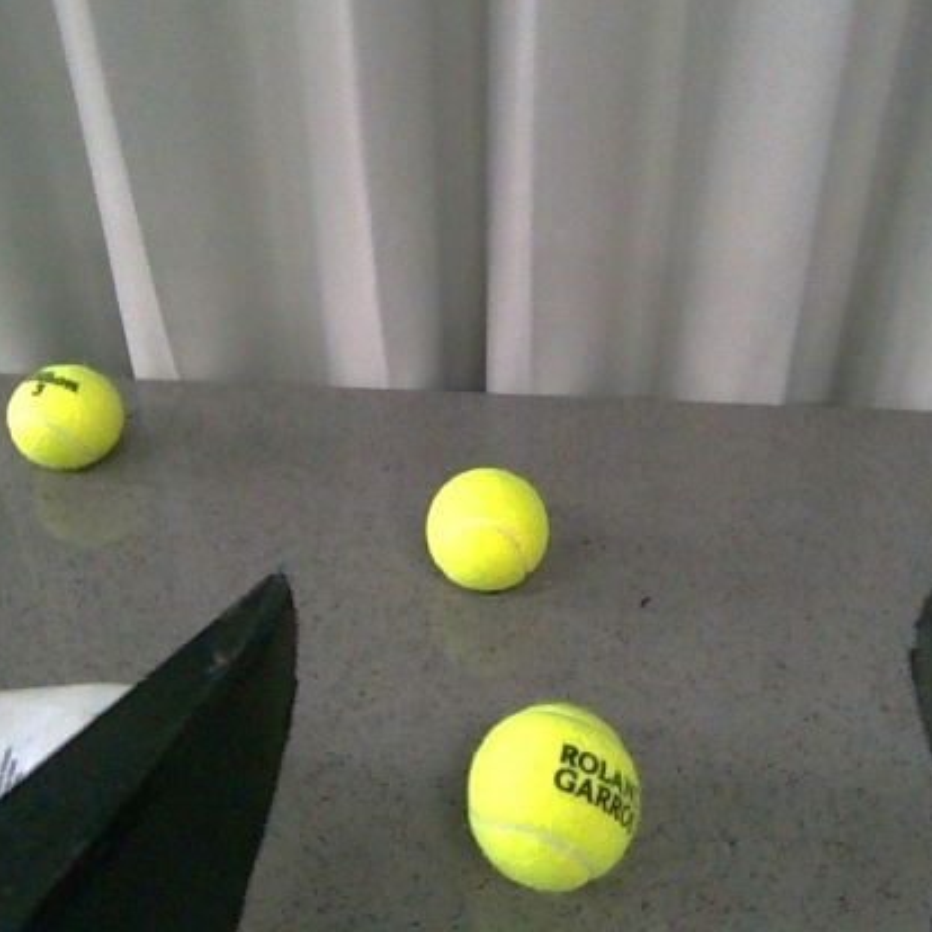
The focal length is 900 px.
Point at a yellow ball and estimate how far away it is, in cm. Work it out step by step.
Pixel: (552, 795)
Endpoints: (512, 715), (593, 878)
Size in pixels = sqrt((593 - 512)^2 + (878 - 715)^2) = 182 px
Real size ≈ 6.5 cm
Distance = focal length * real size / size in pixels = 900 * 6.5 / 182 = 32.1 cm
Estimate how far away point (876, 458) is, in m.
0.65
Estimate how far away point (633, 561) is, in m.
0.54
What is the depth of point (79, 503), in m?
0.57
